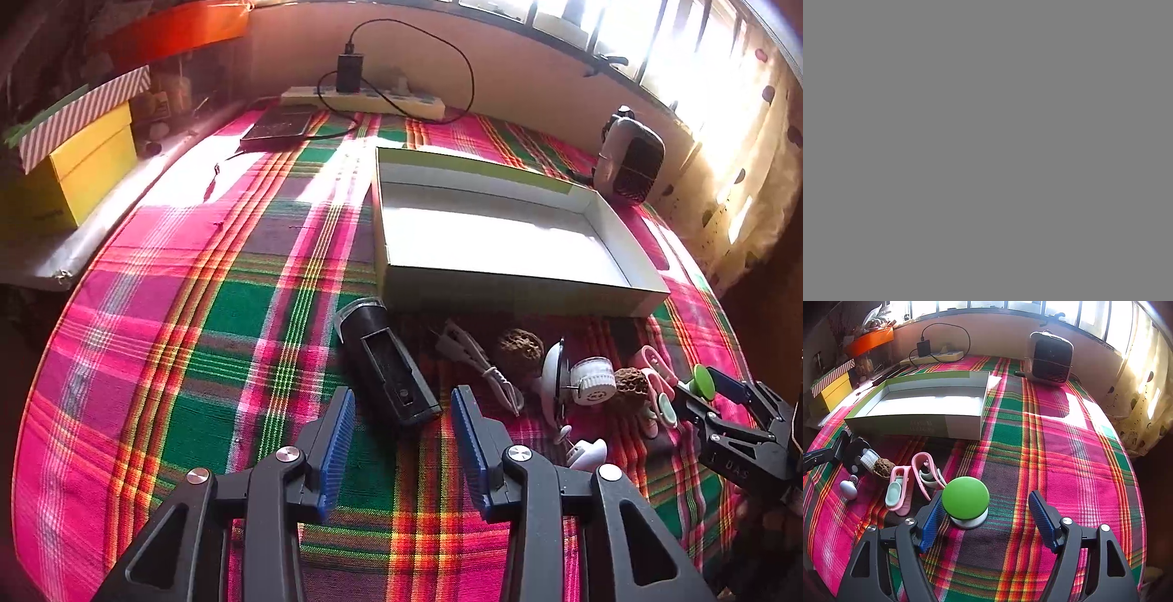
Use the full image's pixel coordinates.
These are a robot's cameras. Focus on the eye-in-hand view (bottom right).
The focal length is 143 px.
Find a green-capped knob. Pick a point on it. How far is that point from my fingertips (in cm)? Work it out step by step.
Where the fingertips would meet: pixel (987, 495), depth ≈ 12.9 cm
Green-capped knob: pixel (966, 497), depth ≈ 9.4 cm
Forward = object depth - fingertip depth = 9.4 - 12.9 = -3.5 cm
Right of the fingertips ≈ -1.5 cm
Down from the fingertips ≈ -0.8 cm
Distance = sqrt(forward^2 + right^2 + down^2) = sqrt((-3.5)^2 + (-1.5)^2 + (-0.8)^2) = 3.9 cm
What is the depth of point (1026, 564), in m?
0.09
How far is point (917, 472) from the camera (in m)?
0.12
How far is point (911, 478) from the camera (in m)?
0.12
